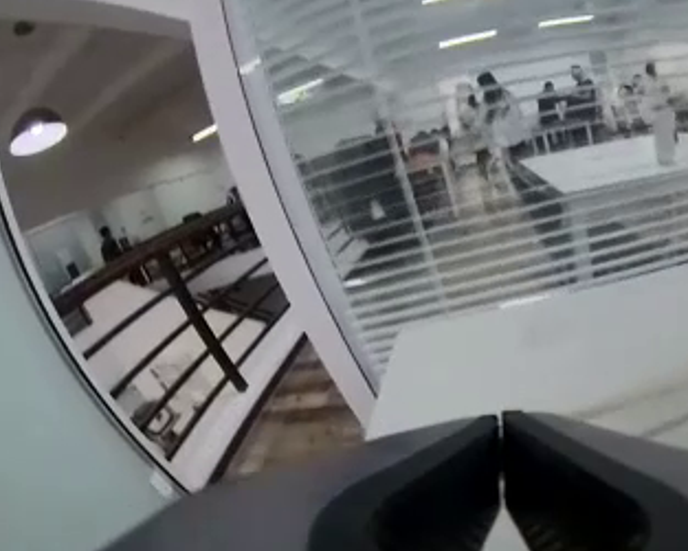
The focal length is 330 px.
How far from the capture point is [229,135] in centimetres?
43.2

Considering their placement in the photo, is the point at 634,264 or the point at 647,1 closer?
the point at 647,1

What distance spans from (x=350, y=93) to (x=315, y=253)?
8.57 inches

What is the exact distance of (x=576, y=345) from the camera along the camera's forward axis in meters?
0.285

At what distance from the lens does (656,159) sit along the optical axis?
281mm

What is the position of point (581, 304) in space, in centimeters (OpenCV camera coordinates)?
(28.7, 4.1, 33.6)

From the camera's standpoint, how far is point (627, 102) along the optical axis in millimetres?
273

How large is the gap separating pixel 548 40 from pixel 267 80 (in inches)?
13.99

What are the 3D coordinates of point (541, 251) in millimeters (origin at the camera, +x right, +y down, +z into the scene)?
(263, -32, 392)

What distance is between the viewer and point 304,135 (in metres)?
0.436

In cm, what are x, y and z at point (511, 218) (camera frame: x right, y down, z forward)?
(21.4, -7.7, 39.2)

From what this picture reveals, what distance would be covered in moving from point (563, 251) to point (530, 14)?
0.317 metres

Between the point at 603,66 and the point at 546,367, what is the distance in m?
0.373

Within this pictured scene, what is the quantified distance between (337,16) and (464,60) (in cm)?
16.7

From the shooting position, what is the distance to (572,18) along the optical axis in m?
0.261

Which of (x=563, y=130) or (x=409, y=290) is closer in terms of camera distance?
(x=563, y=130)

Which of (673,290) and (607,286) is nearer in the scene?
(673,290)

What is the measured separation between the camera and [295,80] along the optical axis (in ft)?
1.339

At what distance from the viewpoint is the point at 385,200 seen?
0.443 metres

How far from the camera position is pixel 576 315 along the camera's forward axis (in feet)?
1.066

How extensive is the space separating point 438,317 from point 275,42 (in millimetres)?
439
